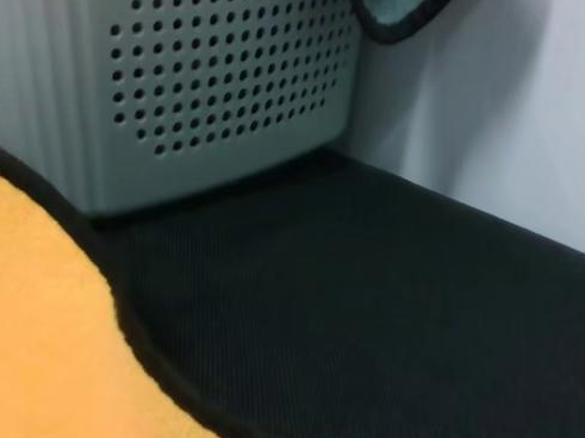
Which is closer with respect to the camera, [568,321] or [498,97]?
[568,321]

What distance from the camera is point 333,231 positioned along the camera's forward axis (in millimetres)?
379

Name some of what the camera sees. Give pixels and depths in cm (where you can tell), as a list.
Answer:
- tablecloth [424, 350]: 29.2 cm
- towel [20, 387]
- box wall [223, 76]: 36.9 cm

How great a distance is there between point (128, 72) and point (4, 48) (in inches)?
2.01

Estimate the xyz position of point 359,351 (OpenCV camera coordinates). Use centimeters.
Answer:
(2.7, 5.3, 28.7)

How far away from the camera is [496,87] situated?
0.41 m

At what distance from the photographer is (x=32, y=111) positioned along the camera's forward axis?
0.33 m

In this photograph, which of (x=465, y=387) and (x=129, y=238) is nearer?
(x=465, y=387)

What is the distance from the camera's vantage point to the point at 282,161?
0.44 m

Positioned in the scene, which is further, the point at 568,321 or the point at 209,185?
the point at 209,185

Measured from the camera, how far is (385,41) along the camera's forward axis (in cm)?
36.3

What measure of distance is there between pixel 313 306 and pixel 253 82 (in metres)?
0.13

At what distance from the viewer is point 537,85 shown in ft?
1.30

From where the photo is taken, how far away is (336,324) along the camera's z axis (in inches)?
11.94

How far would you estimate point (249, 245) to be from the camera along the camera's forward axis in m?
0.36

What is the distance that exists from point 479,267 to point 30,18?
0.23 metres

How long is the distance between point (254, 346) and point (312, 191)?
0.518 feet

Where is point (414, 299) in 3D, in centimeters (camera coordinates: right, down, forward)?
(5.6, 3.7, 32.7)
